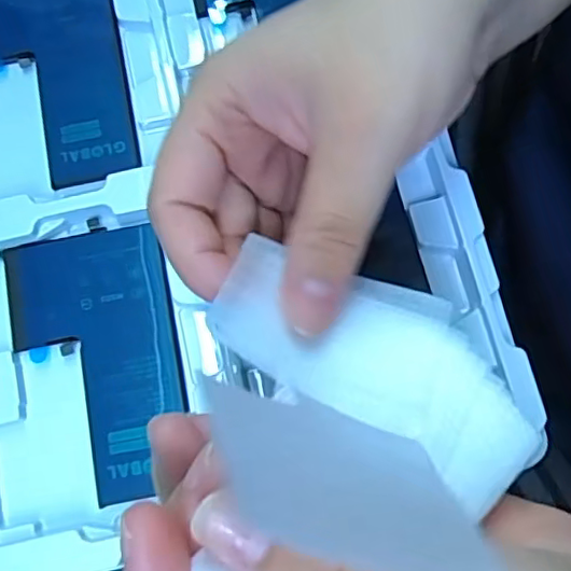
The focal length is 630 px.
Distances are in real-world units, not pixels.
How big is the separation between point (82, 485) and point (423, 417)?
145mm

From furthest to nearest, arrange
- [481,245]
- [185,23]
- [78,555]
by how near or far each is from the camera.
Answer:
[185,23], [481,245], [78,555]

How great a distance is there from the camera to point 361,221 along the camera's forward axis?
170 mm

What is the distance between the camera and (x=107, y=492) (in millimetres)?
241

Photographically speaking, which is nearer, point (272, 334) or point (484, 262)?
point (272, 334)

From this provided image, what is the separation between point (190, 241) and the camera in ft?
0.584

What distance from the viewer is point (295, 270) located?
172 millimetres

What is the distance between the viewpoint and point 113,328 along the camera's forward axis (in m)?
0.255

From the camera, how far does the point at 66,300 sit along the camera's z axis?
0.846ft

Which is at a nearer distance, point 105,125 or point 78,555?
point 78,555

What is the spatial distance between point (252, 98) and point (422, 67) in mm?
47

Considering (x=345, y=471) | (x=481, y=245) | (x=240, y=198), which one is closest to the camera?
(x=345, y=471)

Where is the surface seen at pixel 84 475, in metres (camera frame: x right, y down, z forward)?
(-0.078, 0.074, 0.243)

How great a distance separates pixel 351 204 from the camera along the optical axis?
0.549 ft

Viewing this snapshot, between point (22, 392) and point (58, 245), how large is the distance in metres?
0.062

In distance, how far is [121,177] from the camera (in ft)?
0.865

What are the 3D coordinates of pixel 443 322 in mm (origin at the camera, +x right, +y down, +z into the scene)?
(45, 11, 182)

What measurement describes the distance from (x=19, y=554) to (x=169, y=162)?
6.11 inches

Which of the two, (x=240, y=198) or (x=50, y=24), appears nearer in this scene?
(x=240, y=198)

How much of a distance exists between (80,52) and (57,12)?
0.024 metres

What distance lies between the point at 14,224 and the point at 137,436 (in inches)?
3.97

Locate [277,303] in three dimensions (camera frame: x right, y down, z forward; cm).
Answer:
(-0.2, 0.5, 17.8)

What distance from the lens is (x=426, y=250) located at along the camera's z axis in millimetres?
265
